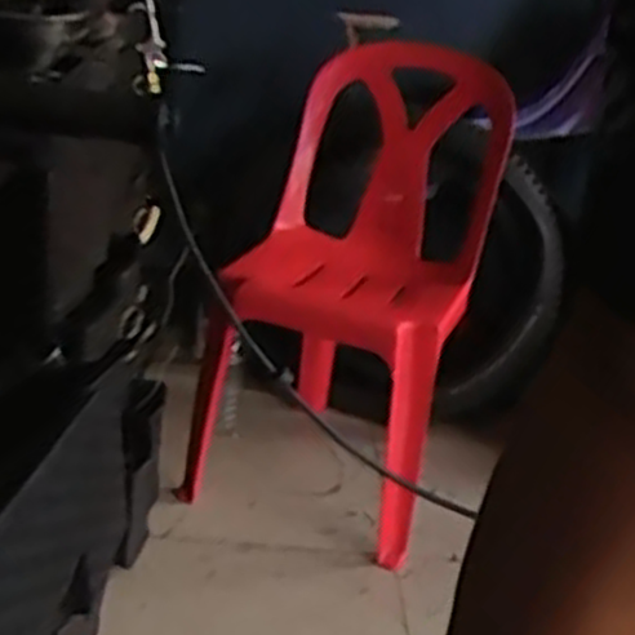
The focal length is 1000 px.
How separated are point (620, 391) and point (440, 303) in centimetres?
128.8

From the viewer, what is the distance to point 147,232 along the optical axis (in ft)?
5.128

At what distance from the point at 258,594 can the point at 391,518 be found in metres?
0.255

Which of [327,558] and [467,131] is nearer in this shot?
[327,558]

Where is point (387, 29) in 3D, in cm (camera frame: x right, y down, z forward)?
(15.4, -63.0, 218.4)

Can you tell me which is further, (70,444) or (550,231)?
(550,231)

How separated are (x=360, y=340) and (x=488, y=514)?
1381mm

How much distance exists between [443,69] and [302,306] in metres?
0.521

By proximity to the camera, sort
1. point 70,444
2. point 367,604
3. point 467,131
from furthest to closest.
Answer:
point 467,131, point 367,604, point 70,444

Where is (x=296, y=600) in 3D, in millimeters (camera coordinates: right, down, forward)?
(-34, 455, 1612)

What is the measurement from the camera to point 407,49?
1835 millimetres

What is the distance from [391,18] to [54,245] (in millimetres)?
1413

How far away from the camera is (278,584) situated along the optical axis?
1651 millimetres

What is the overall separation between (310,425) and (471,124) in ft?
2.262

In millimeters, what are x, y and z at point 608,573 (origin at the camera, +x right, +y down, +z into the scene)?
(99, 87, 340)

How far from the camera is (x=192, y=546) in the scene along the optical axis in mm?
1685

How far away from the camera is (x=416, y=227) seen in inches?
72.78

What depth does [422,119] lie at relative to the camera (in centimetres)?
183.0

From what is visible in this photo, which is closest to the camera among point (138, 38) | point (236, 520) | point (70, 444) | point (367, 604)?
point (70, 444)

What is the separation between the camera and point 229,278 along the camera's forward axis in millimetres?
1657

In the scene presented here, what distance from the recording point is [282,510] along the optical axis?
1.821 m

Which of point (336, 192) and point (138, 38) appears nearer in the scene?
point (138, 38)

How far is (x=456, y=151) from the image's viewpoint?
1995 mm
